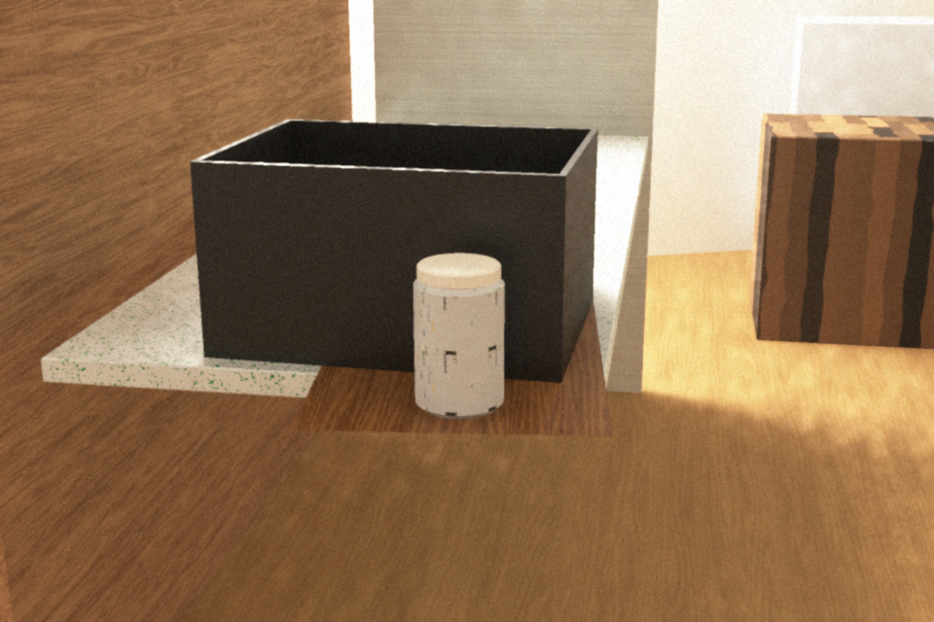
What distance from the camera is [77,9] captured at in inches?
60.97

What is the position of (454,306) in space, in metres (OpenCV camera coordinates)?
(-0.011, -0.004, 1.147)

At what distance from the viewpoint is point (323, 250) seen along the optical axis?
1.292 metres

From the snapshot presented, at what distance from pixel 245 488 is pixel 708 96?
2.388 metres

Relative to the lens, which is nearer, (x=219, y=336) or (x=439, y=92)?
(x=219, y=336)

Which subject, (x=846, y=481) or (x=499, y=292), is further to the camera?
(x=846, y=481)

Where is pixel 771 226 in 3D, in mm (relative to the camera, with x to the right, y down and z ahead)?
(800, -221, 3220)

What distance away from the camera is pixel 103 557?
1698 mm

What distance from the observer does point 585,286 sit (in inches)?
57.28

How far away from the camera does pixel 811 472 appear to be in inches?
99.21

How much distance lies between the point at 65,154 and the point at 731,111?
9.615ft

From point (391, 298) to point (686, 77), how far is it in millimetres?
2930

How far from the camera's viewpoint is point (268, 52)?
2.273 m

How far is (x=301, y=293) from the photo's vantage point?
131.3 centimetres

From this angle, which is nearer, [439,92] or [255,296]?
[255,296]

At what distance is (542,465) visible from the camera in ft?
8.399

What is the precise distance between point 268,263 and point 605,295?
47.8cm
